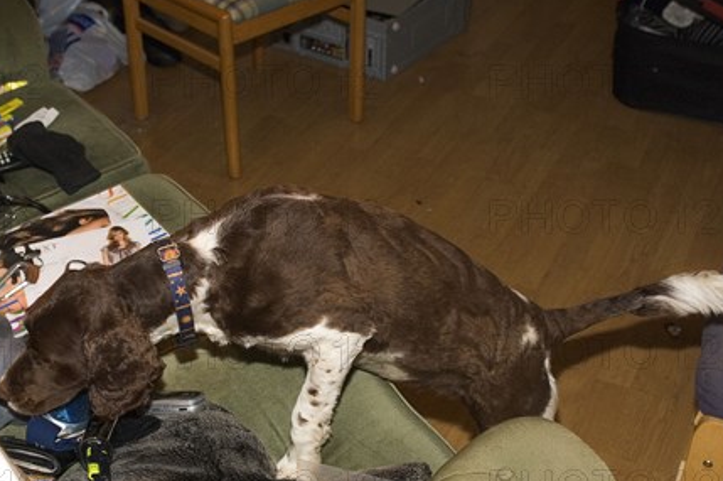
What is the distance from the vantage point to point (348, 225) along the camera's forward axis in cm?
182

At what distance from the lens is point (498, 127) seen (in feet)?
12.4

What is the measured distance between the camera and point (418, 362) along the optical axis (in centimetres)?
191

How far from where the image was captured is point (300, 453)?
185 centimetres

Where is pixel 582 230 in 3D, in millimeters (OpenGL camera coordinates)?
(735, 33, -3252)

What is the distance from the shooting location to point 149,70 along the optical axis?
4074 mm

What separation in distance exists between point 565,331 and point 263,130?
6.67 ft

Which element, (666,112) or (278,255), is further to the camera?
(666,112)

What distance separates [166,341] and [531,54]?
269 centimetres

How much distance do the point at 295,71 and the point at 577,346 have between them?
73.9 inches

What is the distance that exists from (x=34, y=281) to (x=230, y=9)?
4.55ft

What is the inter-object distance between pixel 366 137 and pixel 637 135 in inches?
40.7

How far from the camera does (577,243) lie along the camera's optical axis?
126 inches

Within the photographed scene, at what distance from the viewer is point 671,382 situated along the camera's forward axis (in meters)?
2.70

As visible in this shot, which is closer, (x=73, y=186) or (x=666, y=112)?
(x=73, y=186)

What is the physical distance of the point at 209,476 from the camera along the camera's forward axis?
5.57 ft

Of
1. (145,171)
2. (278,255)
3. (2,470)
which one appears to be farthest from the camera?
(145,171)

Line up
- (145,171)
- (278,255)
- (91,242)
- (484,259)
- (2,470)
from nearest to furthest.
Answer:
(2,470)
(278,255)
(91,242)
(145,171)
(484,259)

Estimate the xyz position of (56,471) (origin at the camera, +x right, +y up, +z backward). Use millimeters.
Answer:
(-542, -411, -1683)

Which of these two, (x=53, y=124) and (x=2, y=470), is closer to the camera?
(x=2, y=470)

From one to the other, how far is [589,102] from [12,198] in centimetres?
241

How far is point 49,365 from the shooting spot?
1.67 metres

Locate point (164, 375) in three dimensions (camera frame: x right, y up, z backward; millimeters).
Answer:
(-421, -288, -2033)
